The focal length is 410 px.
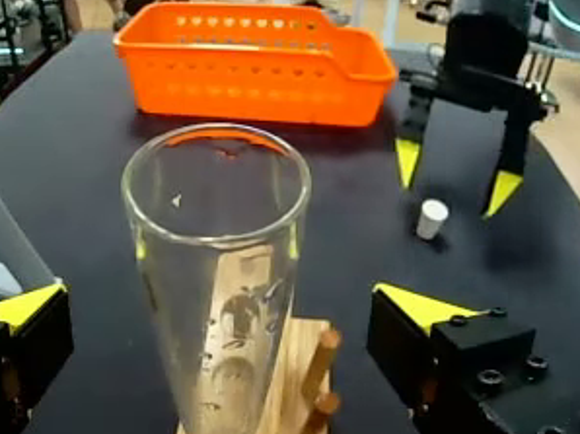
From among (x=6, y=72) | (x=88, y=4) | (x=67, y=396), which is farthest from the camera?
(x=88, y=4)

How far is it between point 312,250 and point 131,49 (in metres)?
0.256

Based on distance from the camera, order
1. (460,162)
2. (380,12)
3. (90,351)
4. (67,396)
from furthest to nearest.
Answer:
(380,12) > (460,162) > (90,351) > (67,396)

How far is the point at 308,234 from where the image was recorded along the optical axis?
0.325 meters

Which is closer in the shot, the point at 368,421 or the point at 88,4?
the point at 368,421

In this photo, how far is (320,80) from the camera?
0.389 metres

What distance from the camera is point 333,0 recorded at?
3156 millimetres

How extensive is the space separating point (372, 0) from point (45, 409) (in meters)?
4.013

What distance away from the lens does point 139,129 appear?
1.321ft

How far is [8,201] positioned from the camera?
0.305 m

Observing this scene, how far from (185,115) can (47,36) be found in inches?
91.72

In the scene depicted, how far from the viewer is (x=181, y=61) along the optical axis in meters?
0.369

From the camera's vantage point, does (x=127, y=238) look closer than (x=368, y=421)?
No

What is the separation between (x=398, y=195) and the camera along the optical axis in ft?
1.210

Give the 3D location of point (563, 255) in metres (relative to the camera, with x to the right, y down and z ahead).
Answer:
(0.258, 0.049, 0.327)

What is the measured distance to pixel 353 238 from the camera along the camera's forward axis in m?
0.326

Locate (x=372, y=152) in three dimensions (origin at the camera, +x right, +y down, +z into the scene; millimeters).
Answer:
(85, -62, 411)

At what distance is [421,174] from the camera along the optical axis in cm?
39.3

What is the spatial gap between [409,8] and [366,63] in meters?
3.623

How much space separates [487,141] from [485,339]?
440mm

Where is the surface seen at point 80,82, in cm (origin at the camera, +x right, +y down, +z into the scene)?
(-26.9, -16.9, 46.5)

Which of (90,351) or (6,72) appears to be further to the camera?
(6,72)

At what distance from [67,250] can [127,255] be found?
0.160ft
